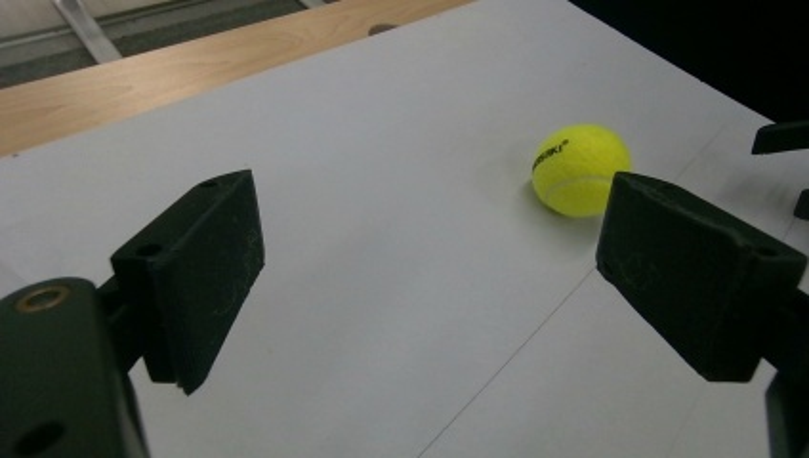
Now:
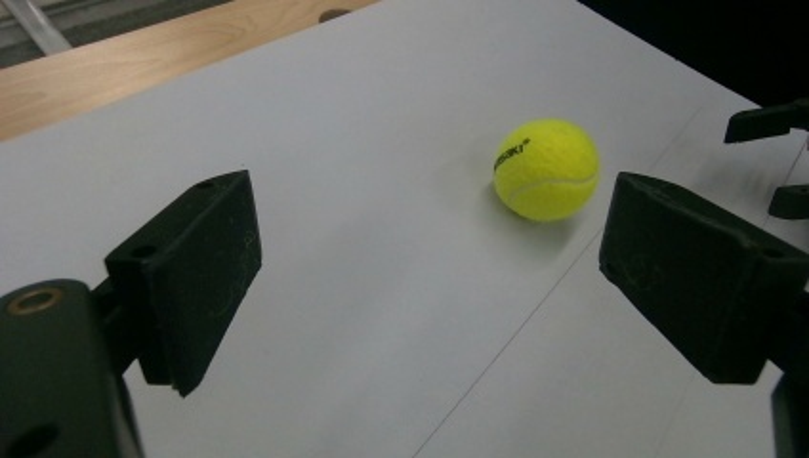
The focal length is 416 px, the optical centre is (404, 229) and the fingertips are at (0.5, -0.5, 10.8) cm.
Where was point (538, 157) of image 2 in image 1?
[576, 156]
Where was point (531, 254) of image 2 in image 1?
[562, 249]
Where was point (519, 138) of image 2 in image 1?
[559, 139]
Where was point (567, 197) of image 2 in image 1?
[602, 193]
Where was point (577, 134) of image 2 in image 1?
[611, 137]
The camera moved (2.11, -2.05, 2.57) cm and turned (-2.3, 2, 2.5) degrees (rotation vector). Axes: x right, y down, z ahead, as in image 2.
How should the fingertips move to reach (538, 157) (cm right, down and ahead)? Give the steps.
Match in image 1: (576, 156)
Lens distortion: small
With the camera's turn undone = (576, 156) rotated by (2.3, -2, -2.5) degrees = (557, 133)
Parallax in y = 133 − 157 = -24 px
Pixels from centre = 133 − 229 = -96 px
Depth = (focal length × move down − pixels from centre × move ahead) / parallax = (416 × (-2.05) − (-96) × 2.57) / (-24) = (-852.8 − (-246.72)) / (-24) = -606.08 / (-24) = 25.3 cm
Right of the camera = (x − centre x) × depth / focal length = (538 − 404) × 25.3 / 416 = 8.1 cm
Down from the camera = (y − centre y) × depth / focal length = (157 − 229) × 25.3 / 416 = -4.4 cm
Offset = (right, down, depth) − fingertips = (8.1, -4.4, 25.3) − (0.5, -0.5, 10.8) = (7.6, -3.9, 14.5) cm
If I closed now, would that point be between the fingertips? no
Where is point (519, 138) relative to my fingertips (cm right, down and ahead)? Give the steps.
Match in image 1: (559, 139)
Lens distortion: small
With the camera's turn undone = (559, 139) rotated by (2.3, -2, -2.5) degrees = (540, 116)
Parallax in y = 116 − 138 = -22 px
Pixels from centre = 116 − 229 = -113 px
Depth = (focal length × move down − pixels from centre × move ahead) / parallax = (416 × (-2.05) − (-113) × 2.57) / (-22) = (-852.8 − (-290.41)) / (-22) = -562.39 / (-22) = 25.6 cm
Right of the camera = (x − centre x) × depth / focal length = (519 − 404) × 25.6 / 416 = 7.1 cm
Down from the camera = (y − centre y) × depth / focal length = (138 − 229) × 25.6 / 416 = -5.6 cm
Offset = (right, down, depth) − fingertips = (7.1, -5.6, 25.6) − (0.5, -0.5, 10.8) = (6.6, -5.1, 14.8) cm
If I closed now, would that point be between the fingertips? no
